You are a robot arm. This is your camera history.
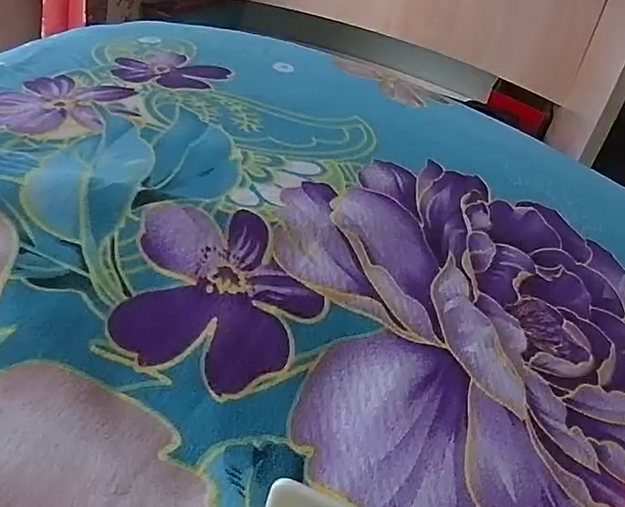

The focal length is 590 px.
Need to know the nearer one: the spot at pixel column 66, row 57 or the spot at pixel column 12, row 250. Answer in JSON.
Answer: {"answer": "spot at pixel column 12, row 250"}
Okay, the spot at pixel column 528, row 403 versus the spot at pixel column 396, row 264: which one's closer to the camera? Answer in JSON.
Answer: {"answer": "spot at pixel column 528, row 403"}
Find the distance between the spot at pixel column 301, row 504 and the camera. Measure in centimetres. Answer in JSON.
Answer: {"answer_cm": 10.2}
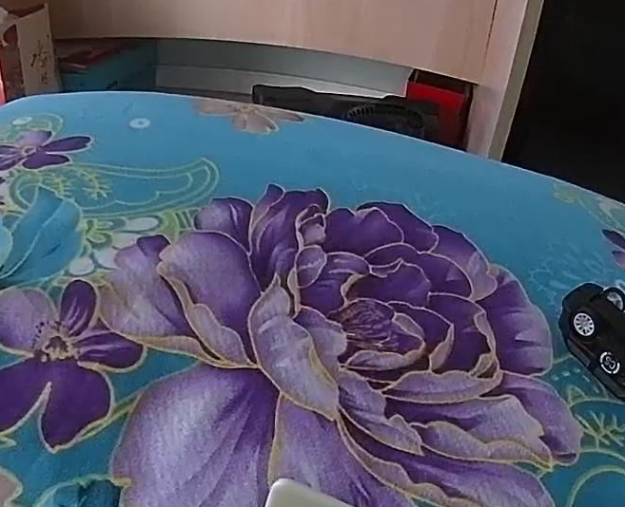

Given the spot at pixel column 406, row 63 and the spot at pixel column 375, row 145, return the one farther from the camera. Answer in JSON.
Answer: {"answer": "spot at pixel column 406, row 63"}
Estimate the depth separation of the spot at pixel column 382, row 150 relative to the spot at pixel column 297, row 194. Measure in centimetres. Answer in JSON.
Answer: {"answer_cm": 6.1}
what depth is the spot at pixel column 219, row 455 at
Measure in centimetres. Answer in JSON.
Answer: {"answer_cm": 17.4}
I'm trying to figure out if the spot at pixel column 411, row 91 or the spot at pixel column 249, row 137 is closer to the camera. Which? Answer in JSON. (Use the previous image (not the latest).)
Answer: {"answer": "spot at pixel column 249, row 137"}
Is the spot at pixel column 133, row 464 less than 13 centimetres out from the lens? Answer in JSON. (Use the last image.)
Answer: {"answer": false}
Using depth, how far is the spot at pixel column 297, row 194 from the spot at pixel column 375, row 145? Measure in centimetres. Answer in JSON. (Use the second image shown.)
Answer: {"answer_cm": 9.1}
